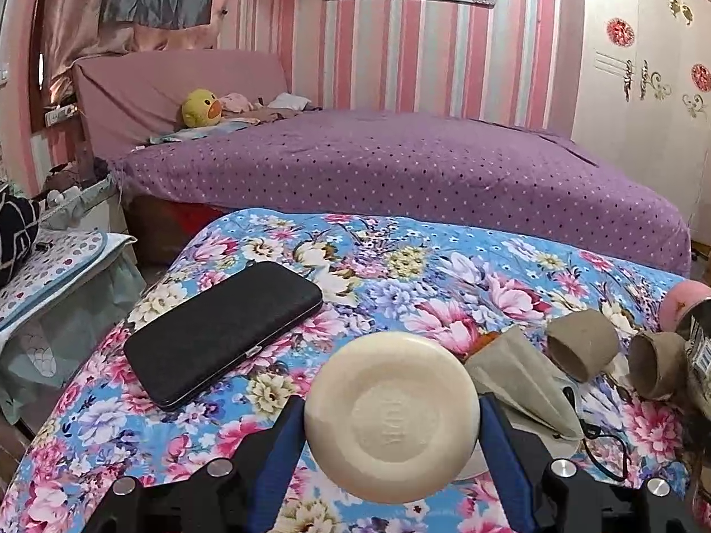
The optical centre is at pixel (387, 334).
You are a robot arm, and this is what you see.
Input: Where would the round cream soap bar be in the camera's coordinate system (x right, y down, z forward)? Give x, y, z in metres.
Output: [0.000, 0.032, 0.103]
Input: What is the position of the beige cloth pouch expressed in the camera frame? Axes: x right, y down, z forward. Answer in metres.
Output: [0.075, 0.036, 0.180]
